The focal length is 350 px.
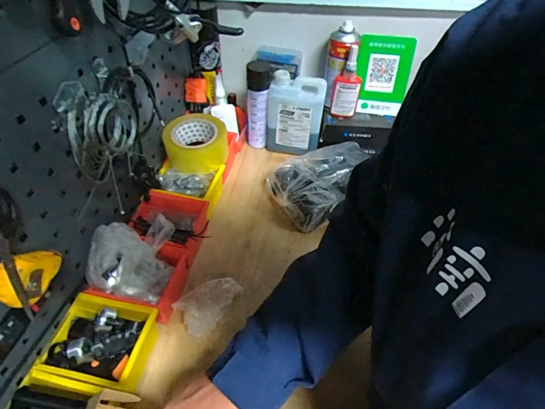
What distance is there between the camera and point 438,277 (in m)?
0.226

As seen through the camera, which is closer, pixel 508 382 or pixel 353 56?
pixel 508 382

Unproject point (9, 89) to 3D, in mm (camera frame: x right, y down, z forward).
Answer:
(-273, -120, 362)

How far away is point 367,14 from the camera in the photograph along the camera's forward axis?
0.673 metres

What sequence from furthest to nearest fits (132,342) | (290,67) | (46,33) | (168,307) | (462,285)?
(290,67)
(168,307)
(132,342)
(46,33)
(462,285)

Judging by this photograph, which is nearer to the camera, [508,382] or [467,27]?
[508,382]

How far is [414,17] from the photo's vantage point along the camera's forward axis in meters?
0.669

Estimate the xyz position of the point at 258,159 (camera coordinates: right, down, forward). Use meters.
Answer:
(-0.033, -0.105, 0.811)

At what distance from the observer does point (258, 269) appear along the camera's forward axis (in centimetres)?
61.1

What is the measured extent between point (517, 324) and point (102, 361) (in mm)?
444

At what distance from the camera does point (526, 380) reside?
0.178 m

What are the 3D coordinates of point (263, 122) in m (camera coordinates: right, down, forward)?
(-0.020, -0.185, 0.793)

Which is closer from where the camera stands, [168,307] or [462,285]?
[462,285]

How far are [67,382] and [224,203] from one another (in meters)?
0.405

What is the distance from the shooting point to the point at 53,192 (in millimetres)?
448

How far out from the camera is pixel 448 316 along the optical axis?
0.715 ft

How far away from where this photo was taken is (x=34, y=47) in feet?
1.241

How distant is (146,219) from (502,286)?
58.1 centimetres

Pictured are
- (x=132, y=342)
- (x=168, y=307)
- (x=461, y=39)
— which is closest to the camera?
(x=461, y=39)

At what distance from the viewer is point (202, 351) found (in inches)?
20.16

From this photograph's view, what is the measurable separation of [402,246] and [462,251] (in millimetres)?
69

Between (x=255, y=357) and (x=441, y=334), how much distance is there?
0.624ft
